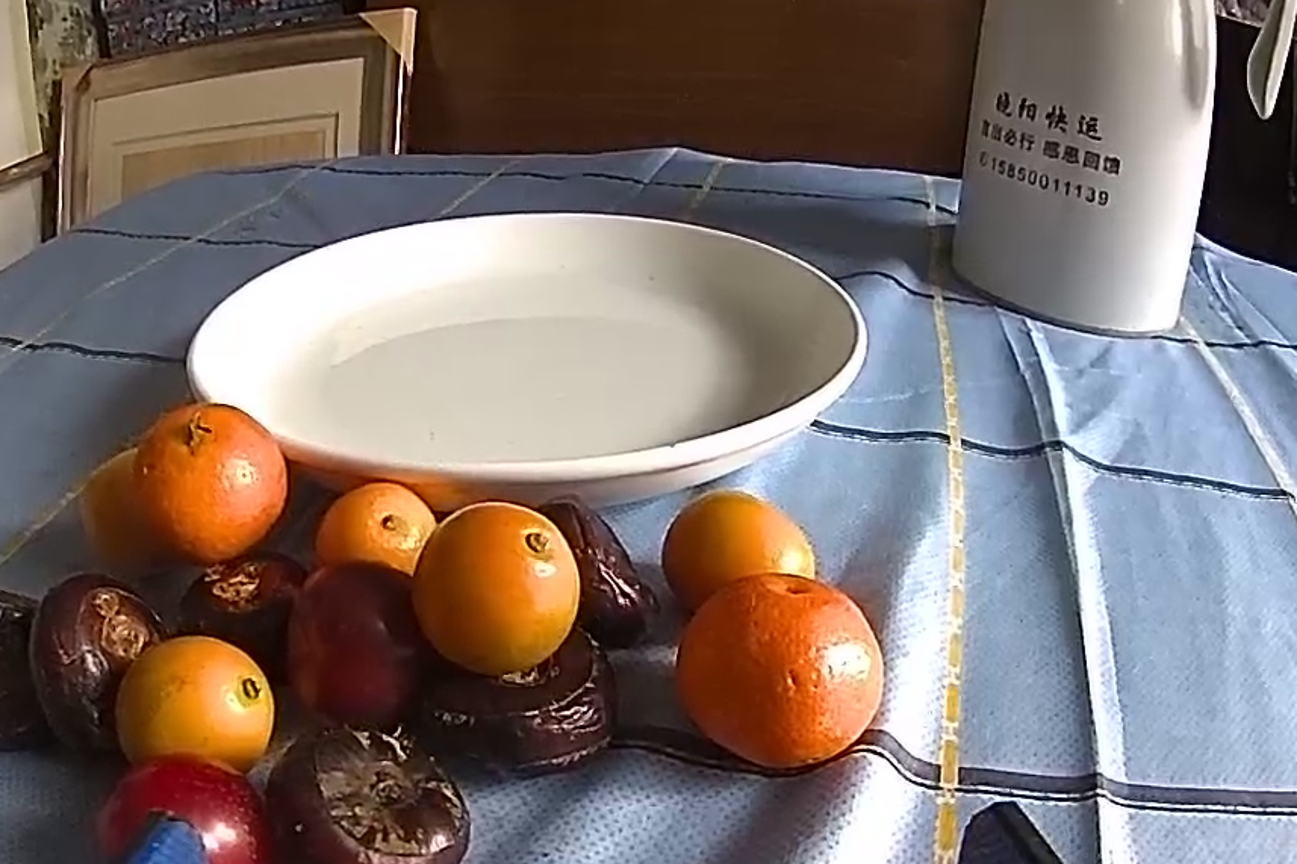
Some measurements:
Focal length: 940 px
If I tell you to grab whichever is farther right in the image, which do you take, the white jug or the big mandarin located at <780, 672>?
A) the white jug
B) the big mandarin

A

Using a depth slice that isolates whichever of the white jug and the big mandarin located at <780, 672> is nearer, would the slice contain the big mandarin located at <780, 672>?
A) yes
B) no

A

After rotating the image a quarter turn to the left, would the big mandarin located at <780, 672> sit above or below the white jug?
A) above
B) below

B

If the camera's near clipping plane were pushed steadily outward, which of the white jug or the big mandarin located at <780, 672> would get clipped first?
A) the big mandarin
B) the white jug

A

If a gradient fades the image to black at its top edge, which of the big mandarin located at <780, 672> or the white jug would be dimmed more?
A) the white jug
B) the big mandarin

A

